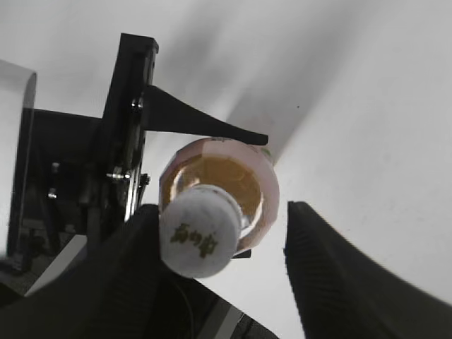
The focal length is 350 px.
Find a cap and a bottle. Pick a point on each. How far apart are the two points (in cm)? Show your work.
Cap: pixel (201, 222), depth ≈ 11.6 cm
Bottle: pixel (219, 203), depth ≈ 11.9 cm
Difference across the image ≈ 0.8 cm
Depth difference = 11.9 − 11.6 = 0.3 cm
Total distance = √(difference across the image² + depth difference²) = √(0.8² + 0.3²) = 0.9 cm
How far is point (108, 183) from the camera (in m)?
0.176
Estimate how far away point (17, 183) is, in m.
0.120
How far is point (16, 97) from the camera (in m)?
0.113
